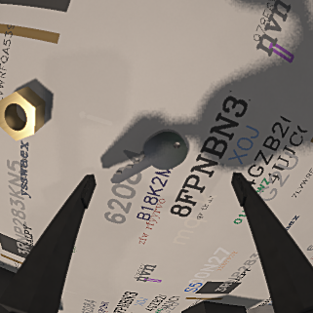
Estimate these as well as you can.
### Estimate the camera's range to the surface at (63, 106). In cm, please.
About 11cm from the camera.

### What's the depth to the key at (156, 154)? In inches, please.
The depth is 5in.

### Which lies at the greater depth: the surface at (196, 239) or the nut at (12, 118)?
The surface at (196, 239) sits farther back.

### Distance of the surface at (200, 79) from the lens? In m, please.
It's 0.11m away.

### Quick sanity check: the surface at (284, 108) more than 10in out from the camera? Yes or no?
No

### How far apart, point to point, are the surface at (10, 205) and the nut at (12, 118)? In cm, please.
I get 8cm.

